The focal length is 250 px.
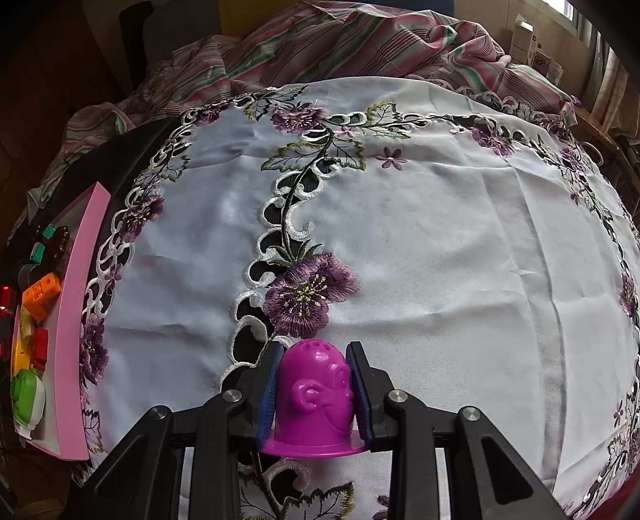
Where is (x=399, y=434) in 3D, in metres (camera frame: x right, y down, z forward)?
(0.025, 0.052, 0.060)

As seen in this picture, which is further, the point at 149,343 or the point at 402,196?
the point at 402,196

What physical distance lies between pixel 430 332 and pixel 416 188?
11.9 cm

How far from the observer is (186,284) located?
0.162 m

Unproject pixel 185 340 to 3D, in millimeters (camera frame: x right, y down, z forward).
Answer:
(-88, 51, 142)

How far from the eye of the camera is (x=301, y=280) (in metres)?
0.159

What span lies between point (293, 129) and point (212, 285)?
184mm

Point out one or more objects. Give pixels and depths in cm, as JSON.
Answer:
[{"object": "purple plastic dome toy", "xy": [316, 404], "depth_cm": 8.0}, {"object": "embroidered white cloth", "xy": [442, 249], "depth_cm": 16.4}]

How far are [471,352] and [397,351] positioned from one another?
0.163ft

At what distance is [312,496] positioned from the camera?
9.1 cm

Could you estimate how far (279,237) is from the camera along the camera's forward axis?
17.7cm

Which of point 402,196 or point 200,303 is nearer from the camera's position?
point 200,303

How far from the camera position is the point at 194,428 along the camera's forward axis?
0.059 m

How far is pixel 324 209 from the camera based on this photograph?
0.614 feet

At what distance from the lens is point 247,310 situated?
150 mm

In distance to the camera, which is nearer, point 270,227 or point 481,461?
point 481,461

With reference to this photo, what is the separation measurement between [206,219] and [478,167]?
257mm

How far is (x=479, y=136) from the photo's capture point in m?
0.227
